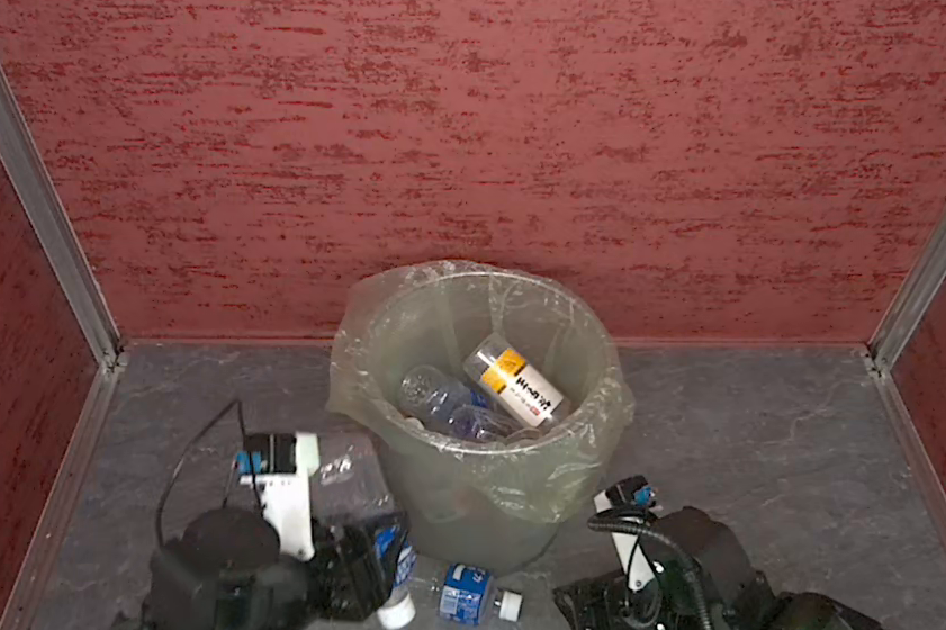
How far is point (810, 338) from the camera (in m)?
1.265
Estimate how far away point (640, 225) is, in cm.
109.5
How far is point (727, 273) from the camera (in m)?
1.160
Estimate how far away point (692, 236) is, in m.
1.114
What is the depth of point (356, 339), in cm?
84.4
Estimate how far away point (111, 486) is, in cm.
107.8
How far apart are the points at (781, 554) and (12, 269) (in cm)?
102.9
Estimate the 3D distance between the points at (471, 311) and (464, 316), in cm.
1.3
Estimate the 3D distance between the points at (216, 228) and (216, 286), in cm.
10.5
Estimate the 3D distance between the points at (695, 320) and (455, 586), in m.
0.584
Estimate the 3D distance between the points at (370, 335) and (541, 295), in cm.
19.9
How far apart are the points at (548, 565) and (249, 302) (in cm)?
59.7
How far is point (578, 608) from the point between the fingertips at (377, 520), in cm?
19.1
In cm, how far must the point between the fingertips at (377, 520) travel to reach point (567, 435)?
20.3
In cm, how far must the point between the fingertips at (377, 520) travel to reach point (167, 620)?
22.7
